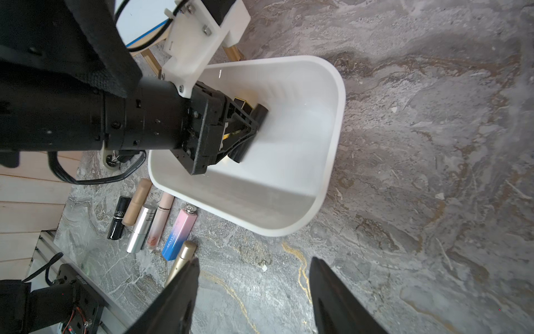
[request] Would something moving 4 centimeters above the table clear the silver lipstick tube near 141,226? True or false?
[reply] true
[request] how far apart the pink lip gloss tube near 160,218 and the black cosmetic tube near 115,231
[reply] 13 centimeters
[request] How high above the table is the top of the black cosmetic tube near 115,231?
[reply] 2 centimeters
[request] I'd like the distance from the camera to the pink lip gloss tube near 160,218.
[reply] 30 centimeters
